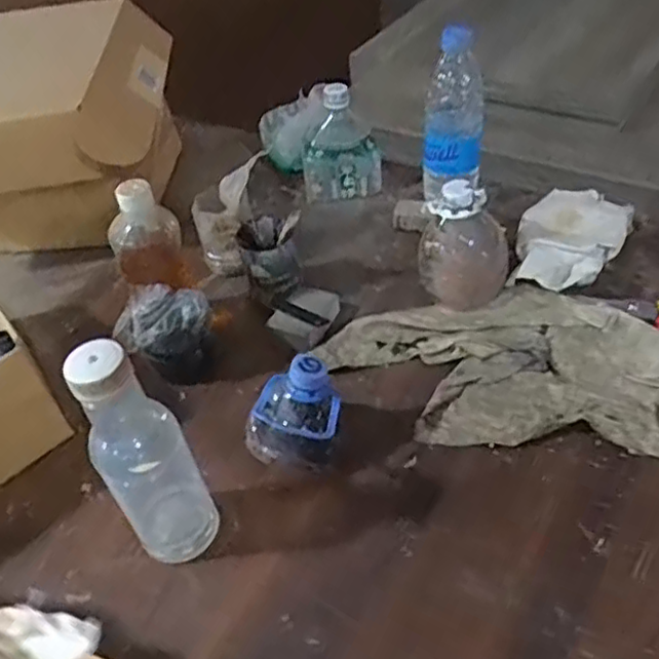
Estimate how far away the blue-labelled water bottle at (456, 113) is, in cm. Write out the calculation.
Endpoints: (448, 25), (438, 197)
Real span ~ 20.1 cm
Apparent span = sqrt((448 - 438)**2 + (197 - 25)**2) = 172 px
Focal length ~ 690 px
Depth = focal length * real span / apparent span = 690 * 20.1 / 172 = 80.6 cm
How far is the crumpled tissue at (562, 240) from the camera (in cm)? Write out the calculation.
Endpoints: (516, 233), (629, 233)
Real span ~ 11.9 cm
Apparent span = 629 - 516 = 113 px
Depth = focal length * real span / apparent span = 690 * 11.9 / 113 = 72.7 cm
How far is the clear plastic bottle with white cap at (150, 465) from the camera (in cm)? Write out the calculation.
Endpoints: (74, 348), (200, 555)
Real span ~ 17.9 cm
Apparent span = sqrt((200 - 74)**2 + (555 - 348)**2) = 242 px
Depth = focal length * real span / apparent span = 690 * 17.9 / 242 = 51.0 cm
